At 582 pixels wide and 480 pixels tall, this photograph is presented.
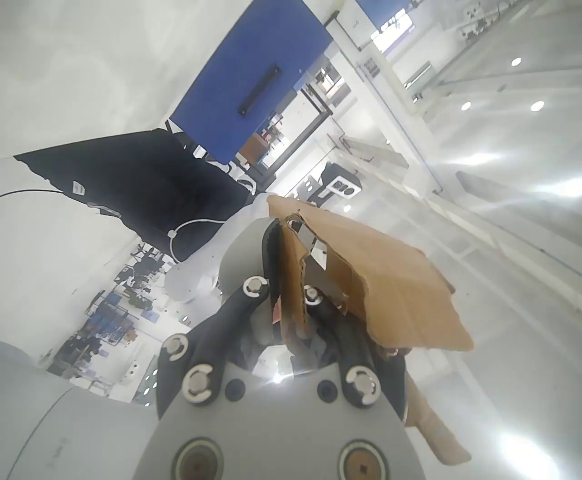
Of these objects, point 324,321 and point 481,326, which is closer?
point 324,321

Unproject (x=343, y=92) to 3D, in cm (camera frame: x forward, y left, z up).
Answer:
(609.2, -174.6, 422.0)

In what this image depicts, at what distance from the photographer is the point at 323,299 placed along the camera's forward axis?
9.2 cm

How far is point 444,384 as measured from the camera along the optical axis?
371.1 cm

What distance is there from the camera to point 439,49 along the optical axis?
471.6 centimetres

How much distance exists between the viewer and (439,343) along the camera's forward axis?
0.074m

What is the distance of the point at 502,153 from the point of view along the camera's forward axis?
4002 millimetres

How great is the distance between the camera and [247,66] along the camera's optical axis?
481 millimetres

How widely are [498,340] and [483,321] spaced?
413 millimetres

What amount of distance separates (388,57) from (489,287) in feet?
17.995

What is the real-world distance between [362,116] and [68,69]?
25.375 ft

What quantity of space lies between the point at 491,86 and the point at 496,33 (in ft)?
4.329

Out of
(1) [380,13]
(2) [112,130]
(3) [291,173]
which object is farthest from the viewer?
(3) [291,173]

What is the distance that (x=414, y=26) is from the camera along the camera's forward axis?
4.427 m

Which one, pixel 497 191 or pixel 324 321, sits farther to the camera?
pixel 497 191

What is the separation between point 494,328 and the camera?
12.206 feet

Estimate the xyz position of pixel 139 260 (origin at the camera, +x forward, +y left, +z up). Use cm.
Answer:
(529.0, 355.6, -52.3)

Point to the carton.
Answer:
[386,282]
